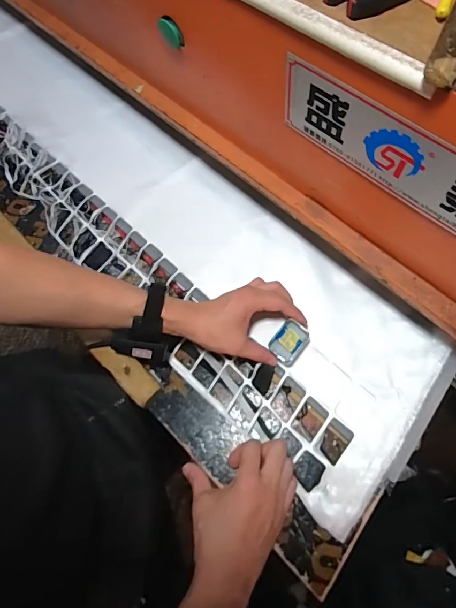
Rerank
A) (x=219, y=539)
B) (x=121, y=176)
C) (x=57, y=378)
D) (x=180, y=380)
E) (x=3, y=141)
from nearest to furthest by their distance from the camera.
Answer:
(x=219, y=539)
(x=57, y=378)
(x=180, y=380)
(x=121, y=176)
(x=3, y=141)

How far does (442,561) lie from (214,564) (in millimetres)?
867

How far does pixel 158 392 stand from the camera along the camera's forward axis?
0.58 meters

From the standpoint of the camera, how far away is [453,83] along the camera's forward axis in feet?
0.73

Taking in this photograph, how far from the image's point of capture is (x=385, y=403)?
1.688 ft

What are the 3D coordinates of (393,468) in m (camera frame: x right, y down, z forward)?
(0.210, 0.190, 0.501)

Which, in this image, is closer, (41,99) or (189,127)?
(189,127)

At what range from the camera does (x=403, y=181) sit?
33.7 cm

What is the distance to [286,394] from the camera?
569 mm

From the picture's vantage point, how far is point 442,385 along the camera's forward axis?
50.8cm

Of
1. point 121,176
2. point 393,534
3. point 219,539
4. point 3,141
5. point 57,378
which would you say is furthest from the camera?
point 393,534

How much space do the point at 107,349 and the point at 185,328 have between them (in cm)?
13.0

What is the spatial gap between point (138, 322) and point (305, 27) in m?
0.39

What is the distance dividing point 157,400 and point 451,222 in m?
0.45

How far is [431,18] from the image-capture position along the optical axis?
0.26 meters

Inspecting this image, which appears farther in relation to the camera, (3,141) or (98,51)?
(3,141)

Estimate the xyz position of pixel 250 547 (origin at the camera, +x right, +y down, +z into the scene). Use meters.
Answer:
(0.033, 0.234, 0.467)

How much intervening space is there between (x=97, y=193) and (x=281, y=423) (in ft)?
1.58

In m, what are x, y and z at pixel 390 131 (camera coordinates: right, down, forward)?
(0.150, -0.157, 0.298)

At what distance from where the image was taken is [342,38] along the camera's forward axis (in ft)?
0.85

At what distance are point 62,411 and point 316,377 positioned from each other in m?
0.30

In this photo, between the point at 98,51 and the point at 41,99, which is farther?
the point at 41,99

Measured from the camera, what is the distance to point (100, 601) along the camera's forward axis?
484 mm
